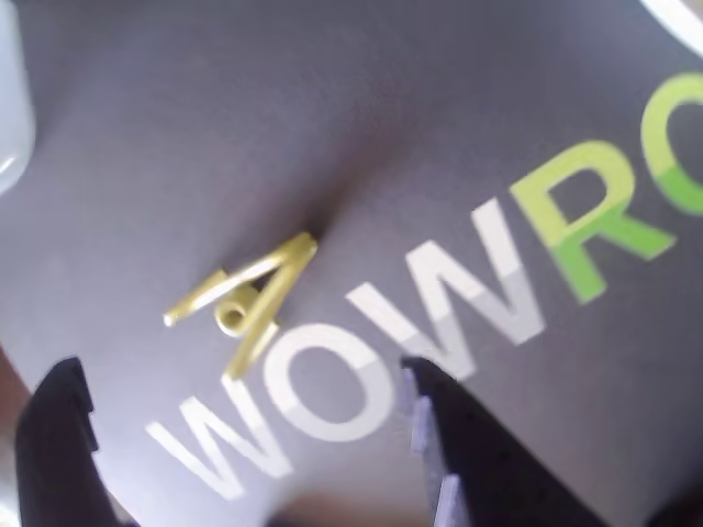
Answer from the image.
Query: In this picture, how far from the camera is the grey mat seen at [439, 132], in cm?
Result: Around 12.1 centimetres.
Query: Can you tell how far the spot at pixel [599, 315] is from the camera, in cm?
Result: Around 14.1 centimetres.
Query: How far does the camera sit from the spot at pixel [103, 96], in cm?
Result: 14.2 centimetres or so.
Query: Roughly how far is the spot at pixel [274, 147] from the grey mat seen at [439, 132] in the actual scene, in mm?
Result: roughly 57 millimetres
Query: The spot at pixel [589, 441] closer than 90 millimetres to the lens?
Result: no
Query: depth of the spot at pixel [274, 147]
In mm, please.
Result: Estimated at 137 millimetres.
